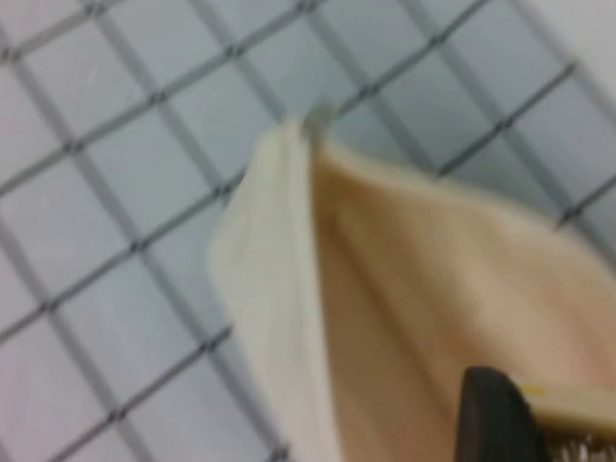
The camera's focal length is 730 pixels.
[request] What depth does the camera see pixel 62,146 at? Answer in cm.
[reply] 31.5 centimetres.
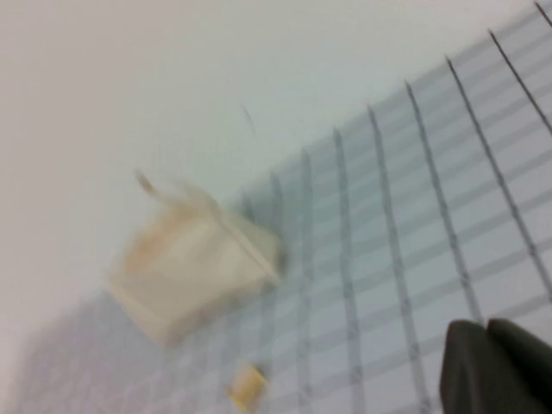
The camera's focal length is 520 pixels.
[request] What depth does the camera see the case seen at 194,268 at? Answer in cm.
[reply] 54.0 centimetres.
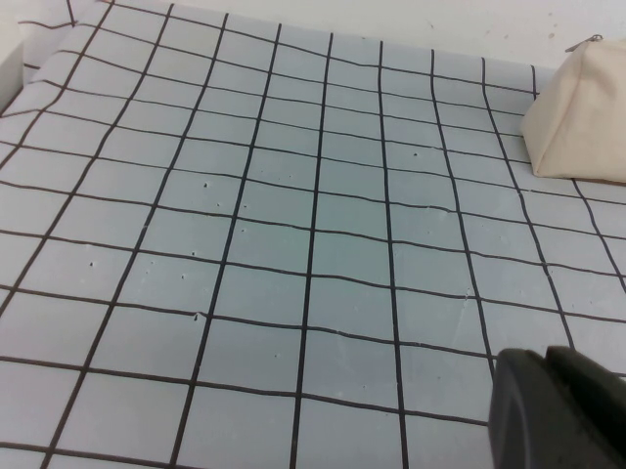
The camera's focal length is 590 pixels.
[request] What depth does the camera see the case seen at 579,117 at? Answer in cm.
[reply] 51.3 centimetres.
